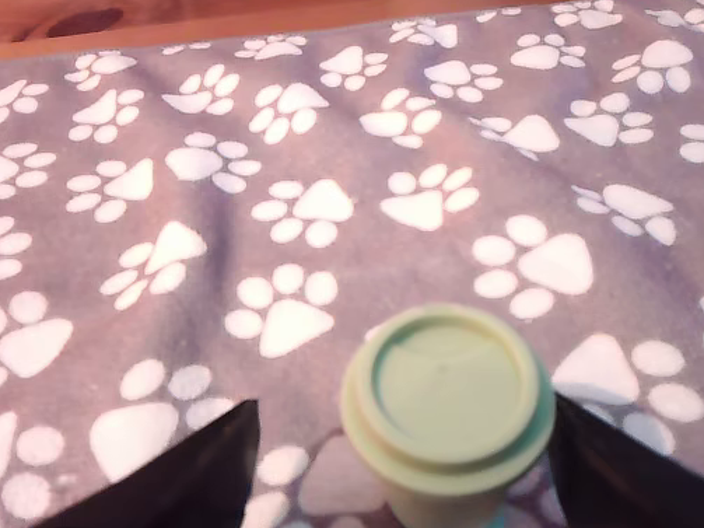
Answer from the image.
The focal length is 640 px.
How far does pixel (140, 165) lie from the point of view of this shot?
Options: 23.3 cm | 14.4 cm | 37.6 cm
23.3 cm
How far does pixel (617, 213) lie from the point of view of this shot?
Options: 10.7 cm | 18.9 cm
18.9 cm
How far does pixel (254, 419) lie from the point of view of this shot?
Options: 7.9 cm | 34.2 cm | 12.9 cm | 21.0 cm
12.9 cm
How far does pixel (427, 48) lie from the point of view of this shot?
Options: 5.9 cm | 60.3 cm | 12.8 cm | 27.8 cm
27.8 cm
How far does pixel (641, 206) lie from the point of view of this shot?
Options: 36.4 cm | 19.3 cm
19.3 cm
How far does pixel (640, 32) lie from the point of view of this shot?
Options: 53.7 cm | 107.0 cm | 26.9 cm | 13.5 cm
26.9 cm
